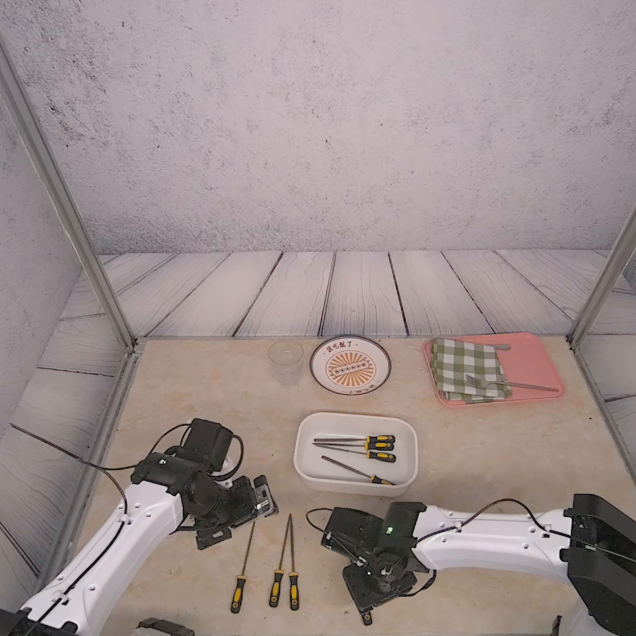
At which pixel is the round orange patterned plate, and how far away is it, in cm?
(349, 364), 117.9 cm
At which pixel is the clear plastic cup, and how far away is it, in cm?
(285, 357), 114.9 cm
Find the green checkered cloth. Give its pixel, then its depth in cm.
(452, 361), 116.8 cm
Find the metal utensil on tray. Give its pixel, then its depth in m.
(477, 382), 1.125 m
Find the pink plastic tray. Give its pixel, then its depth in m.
(530, 371), 1.161 m
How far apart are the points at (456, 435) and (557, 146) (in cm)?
60.8
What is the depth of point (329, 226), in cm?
103.4
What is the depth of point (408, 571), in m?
0.602
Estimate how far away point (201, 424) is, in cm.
67.2
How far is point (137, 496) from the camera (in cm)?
54.3
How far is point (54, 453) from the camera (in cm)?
94.6
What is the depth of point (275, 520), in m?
0.923
